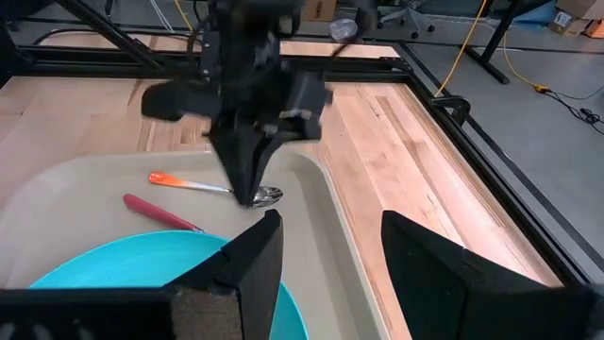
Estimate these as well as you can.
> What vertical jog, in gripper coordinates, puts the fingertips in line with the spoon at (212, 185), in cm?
10.2 cm down
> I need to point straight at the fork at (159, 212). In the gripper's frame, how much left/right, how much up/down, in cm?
18.0 cm to the left, 11.1 cm down
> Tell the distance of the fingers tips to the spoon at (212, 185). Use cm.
around 31.6 cm
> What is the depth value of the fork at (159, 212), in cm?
around 34.5 cm
